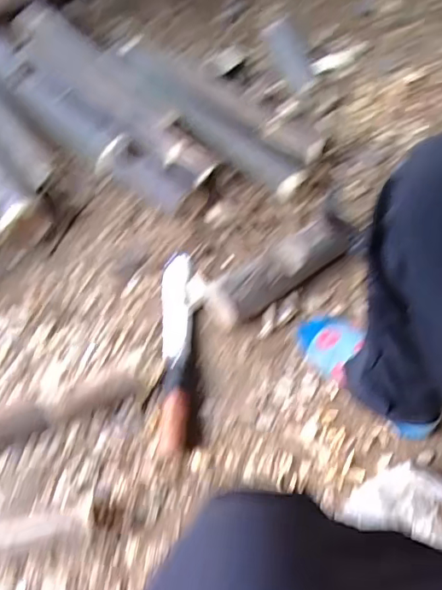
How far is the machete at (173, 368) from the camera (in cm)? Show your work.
Edge pixels: (178, 253), (173, 456)
True size ~ 30.5 cm
Size in pixels = sqrt((178 - 173)**2 + (456 - 253)**2) = 203 px
Focal length ~ 520 px
Depth = focal length * true size / size in pixels = 520 * 30.5 / 203 = 78.1 cm
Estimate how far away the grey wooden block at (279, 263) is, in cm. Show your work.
Edge pixels: (210, 315), (354, 228)
True size ~ 27.1 cm
Size in pixels = sqrt((354 - 210)**2 + (315 - 228)**2) = 168 px
Depth = focal length * true size / size in pixels = 520 * 27.1 / 168 = 83.9 cm
